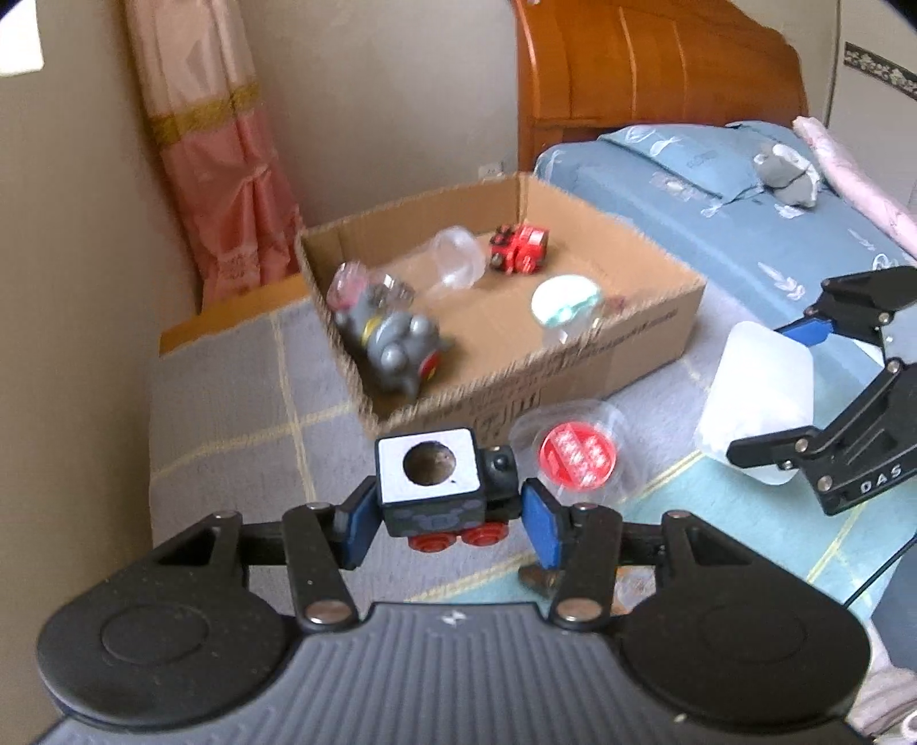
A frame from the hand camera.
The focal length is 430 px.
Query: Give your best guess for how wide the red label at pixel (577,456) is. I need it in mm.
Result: Something like 42 mm.
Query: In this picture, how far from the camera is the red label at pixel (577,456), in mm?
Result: It's about 227 mm away.
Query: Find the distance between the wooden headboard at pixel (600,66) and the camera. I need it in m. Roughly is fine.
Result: Maybe 0.92 m.
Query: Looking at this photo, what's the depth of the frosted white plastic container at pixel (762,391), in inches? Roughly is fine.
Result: About 7 in from the camera.
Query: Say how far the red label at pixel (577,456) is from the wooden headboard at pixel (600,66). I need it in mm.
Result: 1226 mm
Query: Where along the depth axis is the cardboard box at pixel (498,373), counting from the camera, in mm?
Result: Looks like 217 mm.
